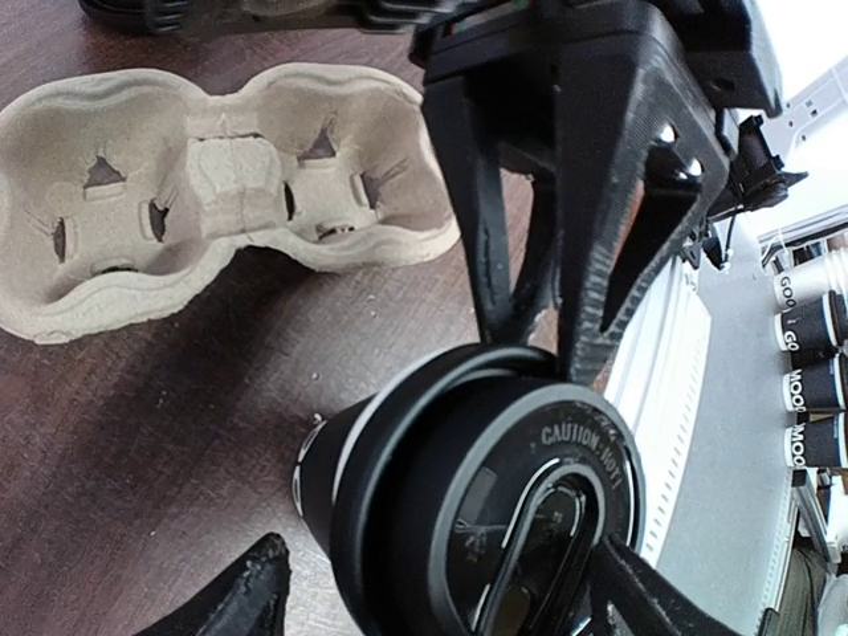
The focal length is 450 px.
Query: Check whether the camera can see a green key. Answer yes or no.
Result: No.
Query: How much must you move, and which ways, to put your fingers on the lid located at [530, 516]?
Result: Right by 19 mm, up by 16 mm and back by 0 mm.
